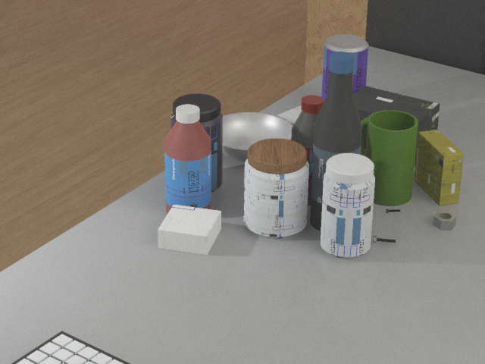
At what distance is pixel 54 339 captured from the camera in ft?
4.497

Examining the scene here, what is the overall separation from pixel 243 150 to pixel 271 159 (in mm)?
189

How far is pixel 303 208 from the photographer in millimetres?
1595

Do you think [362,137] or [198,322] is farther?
[362,137]

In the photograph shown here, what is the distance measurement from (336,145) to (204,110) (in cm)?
19.4

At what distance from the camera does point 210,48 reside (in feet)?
13.745

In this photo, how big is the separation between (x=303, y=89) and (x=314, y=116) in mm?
389

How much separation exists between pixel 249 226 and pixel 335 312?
20.4 centimetres

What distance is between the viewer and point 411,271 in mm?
1535

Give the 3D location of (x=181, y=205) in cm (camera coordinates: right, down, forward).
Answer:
(-7.9, 3.0, 163.0)

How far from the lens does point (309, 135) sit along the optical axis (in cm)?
163.3

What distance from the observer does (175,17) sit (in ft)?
14.557

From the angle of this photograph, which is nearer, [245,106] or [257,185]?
[257,185]

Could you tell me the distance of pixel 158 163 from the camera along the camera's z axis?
11.296 ft

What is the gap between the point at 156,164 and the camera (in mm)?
3435

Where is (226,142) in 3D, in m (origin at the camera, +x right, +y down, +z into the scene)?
(-0.022, -0.058, 1.829)

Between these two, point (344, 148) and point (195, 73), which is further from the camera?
point (195, 73)
